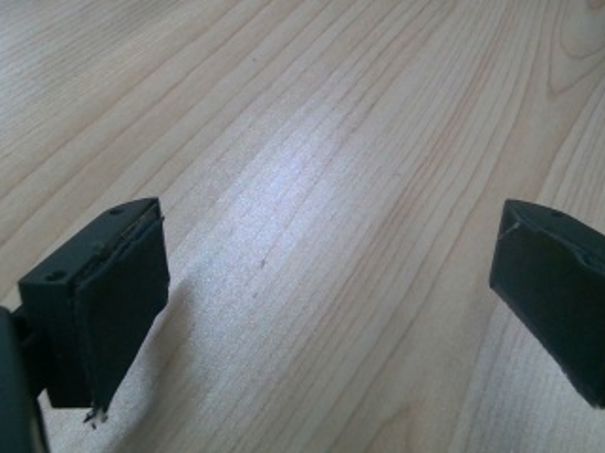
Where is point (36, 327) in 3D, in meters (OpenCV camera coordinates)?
(-0.042, 0.016, 0.065)

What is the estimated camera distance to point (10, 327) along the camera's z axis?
0.06 m

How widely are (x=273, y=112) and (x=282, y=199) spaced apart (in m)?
0.04

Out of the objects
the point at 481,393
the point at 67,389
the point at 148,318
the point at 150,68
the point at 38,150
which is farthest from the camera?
the point at 150,68

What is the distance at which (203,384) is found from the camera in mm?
106

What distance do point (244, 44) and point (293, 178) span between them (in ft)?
0.21

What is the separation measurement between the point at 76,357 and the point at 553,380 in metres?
0.12

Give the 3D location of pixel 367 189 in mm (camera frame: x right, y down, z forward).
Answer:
(22, -12, 137)

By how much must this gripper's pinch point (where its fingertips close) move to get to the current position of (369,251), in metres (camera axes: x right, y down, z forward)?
(0.010, 0.006, 0.016)

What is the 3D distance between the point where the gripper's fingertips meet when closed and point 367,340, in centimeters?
3.1

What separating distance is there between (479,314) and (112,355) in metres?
0.10

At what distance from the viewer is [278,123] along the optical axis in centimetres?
14.6

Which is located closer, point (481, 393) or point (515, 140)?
point (481, 393)

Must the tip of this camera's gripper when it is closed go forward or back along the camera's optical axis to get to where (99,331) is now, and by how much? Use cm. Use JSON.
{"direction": "back", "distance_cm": 4.2}

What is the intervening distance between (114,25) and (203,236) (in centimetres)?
10.0

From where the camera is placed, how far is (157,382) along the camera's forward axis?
0.343 feet

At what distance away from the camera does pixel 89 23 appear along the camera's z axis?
159mm

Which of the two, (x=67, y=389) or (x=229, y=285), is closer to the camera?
(x=67, y=389)

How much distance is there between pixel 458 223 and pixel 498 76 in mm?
77

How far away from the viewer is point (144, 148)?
0.446 ft

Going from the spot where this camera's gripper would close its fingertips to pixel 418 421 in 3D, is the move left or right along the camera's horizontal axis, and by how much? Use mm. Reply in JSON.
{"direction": "right", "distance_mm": 20}

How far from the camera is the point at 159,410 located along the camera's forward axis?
10.2 cm

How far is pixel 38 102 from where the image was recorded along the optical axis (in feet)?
0.46

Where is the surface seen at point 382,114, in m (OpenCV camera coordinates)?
(0.030, -0.042, 0.153)

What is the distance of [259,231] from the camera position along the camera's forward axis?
0.415 ft

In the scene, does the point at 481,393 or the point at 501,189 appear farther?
the point at 501,189

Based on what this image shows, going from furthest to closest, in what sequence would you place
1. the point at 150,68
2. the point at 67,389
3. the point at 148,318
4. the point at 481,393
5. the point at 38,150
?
the point at 150,68
the point at 38,150
the point at 481,393
the point at 148,318
the point at 67,389
